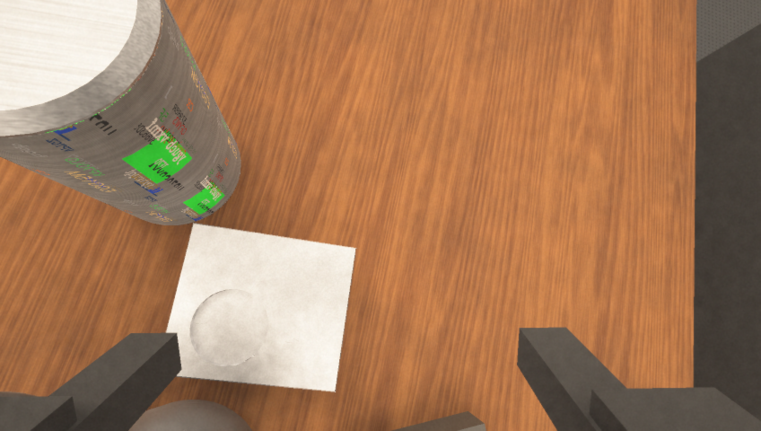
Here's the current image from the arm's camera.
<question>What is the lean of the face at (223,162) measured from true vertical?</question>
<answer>0 deg.</answer>
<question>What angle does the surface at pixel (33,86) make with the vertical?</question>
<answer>90 deg.</answer>
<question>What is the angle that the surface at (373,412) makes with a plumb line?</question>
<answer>90 deg.</answer>
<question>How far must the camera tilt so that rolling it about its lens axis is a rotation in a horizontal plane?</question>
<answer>16 deg.</answer>
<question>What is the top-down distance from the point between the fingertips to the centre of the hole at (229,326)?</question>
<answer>1.9 inches.</answer>
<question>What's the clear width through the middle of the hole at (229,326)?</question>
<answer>1.3 inches.</answer>
